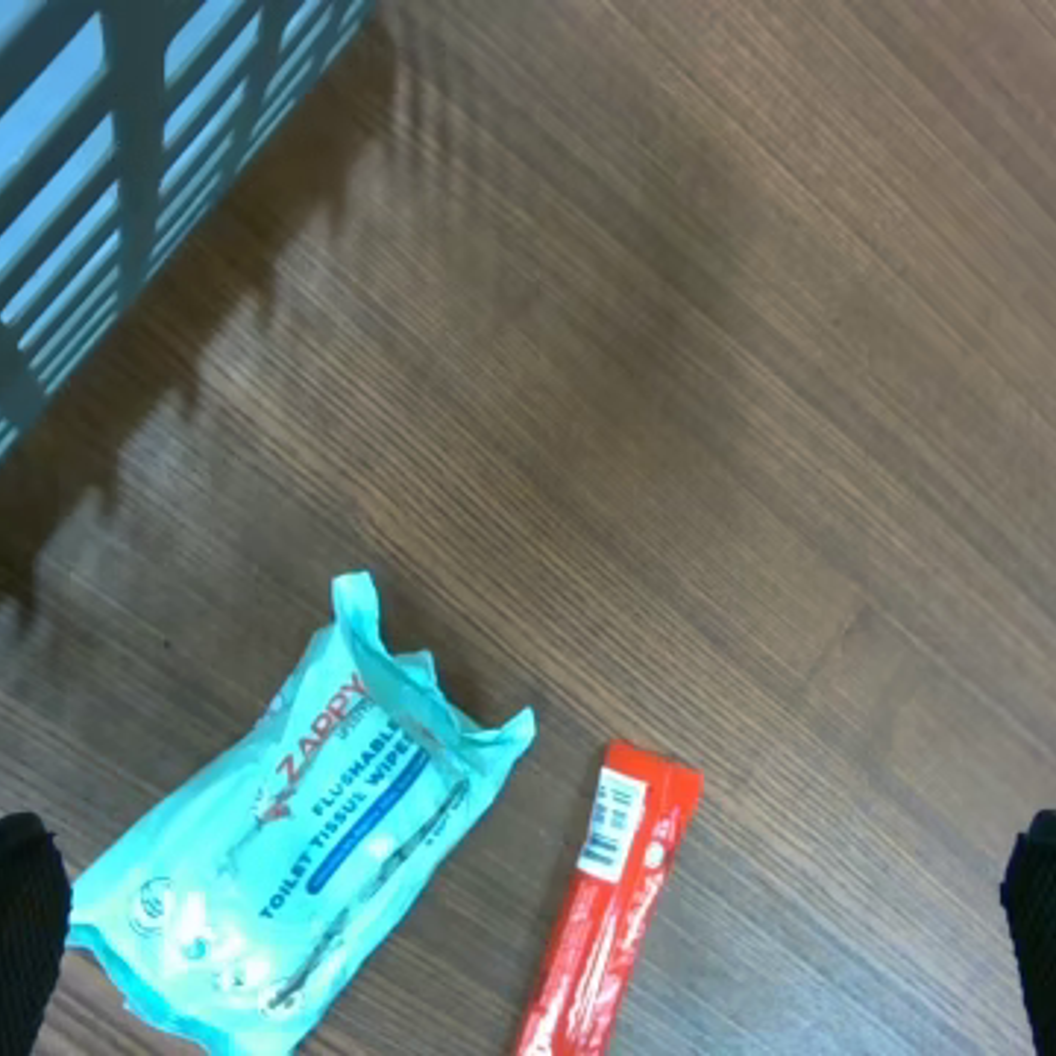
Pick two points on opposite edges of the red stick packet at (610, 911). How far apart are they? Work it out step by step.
Physical size ~ 2.7 cm
Endpoints: (568, 897), (646, 923)
Apparent size = sqrt((646 - 568)**2 + (923 - 897)**2) = 82 px
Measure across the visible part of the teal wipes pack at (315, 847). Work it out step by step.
Physical size ~ 6.8 cm
Endpoints: (214, 763), (401, 919)
Apparent size = sqrt((401 - 214)**2 + (919 - 763)**2) = 244 px
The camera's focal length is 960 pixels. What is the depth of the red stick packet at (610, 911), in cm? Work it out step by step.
Distance from the camera = focal length * physical size / apparent size = 960 * 2.7 / 82 = 31.6 cm
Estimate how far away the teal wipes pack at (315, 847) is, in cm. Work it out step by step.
Distance from the camera = focal length * physical size / apparent size = 960 * 6.8 / 244 = 26.8 cm
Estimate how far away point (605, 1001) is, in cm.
30.1
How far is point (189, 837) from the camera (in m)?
0.244
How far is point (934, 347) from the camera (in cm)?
36.8
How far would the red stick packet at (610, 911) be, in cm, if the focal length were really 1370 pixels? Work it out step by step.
Distance from the camera = focal length * physical size / apparent size = 1370 * 2.7 / 82 = 45.1 cm
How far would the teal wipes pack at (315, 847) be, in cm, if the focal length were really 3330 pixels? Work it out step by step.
Distance from the camera = focal length * physical size / apparent size = 3330 * 6.8 / 244 = 92.8 cm
